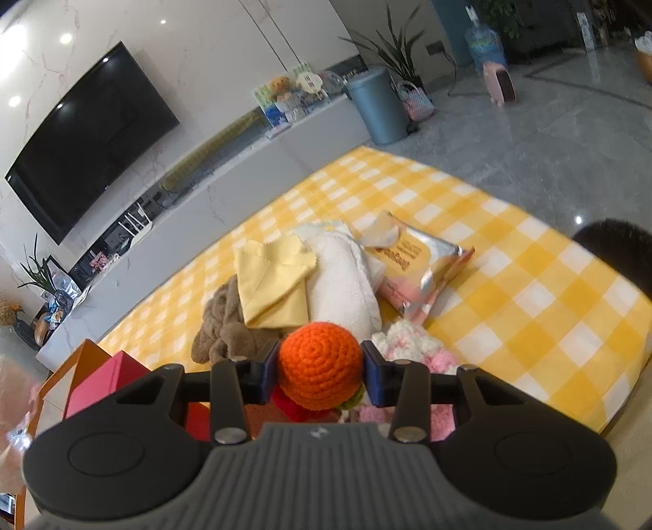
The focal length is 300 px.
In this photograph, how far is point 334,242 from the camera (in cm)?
26.6

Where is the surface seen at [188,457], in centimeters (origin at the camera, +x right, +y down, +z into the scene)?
(-2.6, 3.5, 4.7)

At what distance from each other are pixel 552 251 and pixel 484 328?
0.096 meters

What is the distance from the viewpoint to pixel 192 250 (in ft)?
5.449

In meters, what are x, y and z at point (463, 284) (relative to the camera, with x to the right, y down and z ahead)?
(0.119, 0.009, 0.236)

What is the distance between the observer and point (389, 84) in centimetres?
127.9

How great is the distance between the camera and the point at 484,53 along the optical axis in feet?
4.856

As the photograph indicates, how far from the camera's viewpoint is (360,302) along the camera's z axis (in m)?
0.226

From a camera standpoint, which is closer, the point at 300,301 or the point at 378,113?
the point at 300,301

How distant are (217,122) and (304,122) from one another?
524 mm

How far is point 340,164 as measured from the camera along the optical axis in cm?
53.0

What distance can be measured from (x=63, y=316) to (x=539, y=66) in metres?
3.914

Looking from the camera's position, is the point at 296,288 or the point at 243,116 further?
the point at 243,116

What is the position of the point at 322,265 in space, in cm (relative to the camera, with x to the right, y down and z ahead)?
(0.1, -0.8, 26.0)

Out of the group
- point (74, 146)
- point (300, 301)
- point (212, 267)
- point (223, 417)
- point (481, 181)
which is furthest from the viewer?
point (74, 146)

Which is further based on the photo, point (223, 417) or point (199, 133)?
point (199, 133)

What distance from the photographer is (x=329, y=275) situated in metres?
0.253

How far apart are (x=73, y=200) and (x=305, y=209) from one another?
1791 mm

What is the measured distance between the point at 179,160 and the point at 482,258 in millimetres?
1804

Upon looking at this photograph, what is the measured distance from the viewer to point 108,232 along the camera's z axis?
64.80 inches

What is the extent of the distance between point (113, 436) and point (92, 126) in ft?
6.285

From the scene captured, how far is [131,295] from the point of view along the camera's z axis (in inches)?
65.25

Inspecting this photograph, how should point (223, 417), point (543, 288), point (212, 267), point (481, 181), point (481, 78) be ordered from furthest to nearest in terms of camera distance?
point (481, 78), point (481, 181), point (212, 267), point (543, 288), point (223, 417)
